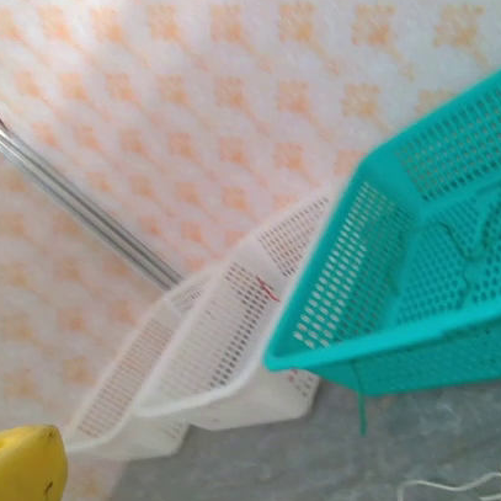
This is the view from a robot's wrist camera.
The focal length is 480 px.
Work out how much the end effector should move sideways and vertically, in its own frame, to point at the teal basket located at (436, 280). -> 16.1cm right; 16.3cm down.
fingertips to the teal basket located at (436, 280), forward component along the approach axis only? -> Around 38.4cm.
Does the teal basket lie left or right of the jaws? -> Right.
